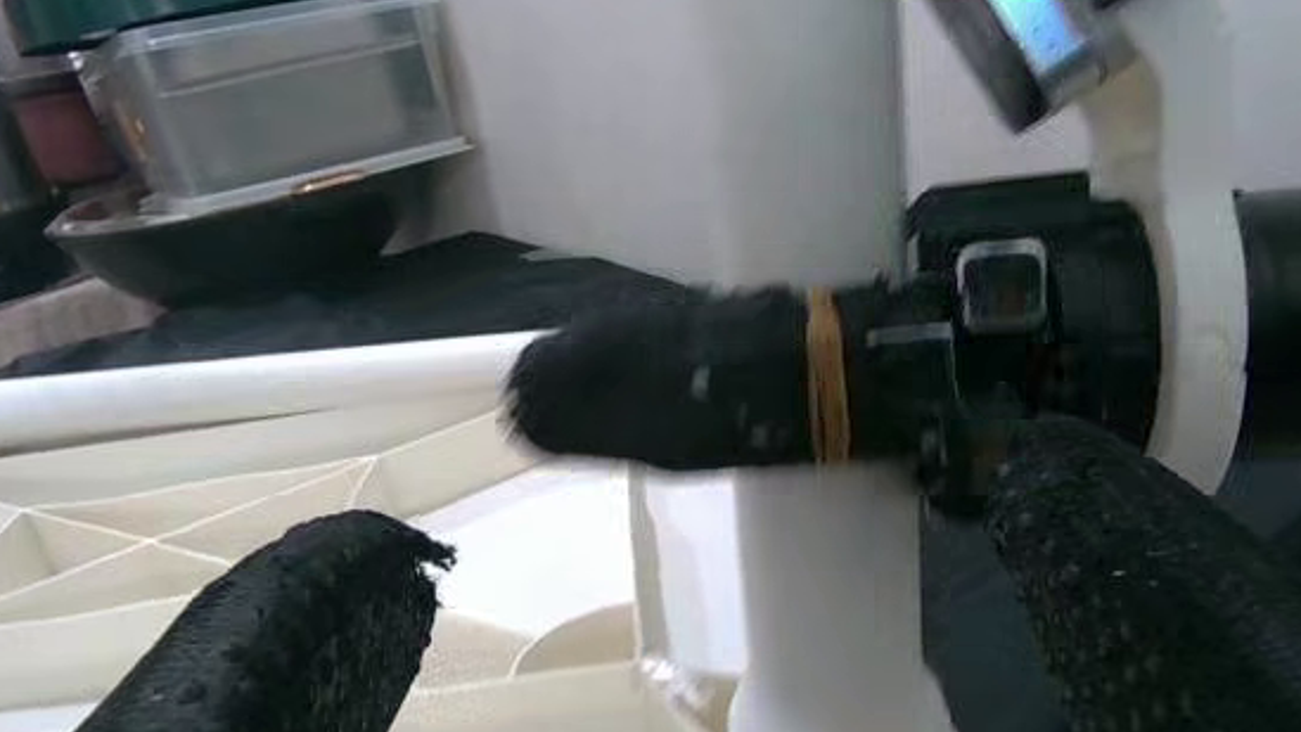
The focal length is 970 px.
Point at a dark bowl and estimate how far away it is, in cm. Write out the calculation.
Location: (133, 249)
Edge pixels: (70, 253), (390, 238)
Span in the image = sqrt((390 - 70)^2 + (253 - 238)^2) = 320 px
Physical span: about 24.9 cm
Depth = focal length * physical span / span in the image = 970 * 24.9 / 320 = 75.5 cm
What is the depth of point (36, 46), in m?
0.717
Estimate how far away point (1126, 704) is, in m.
0.075
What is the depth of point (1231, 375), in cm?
13.9
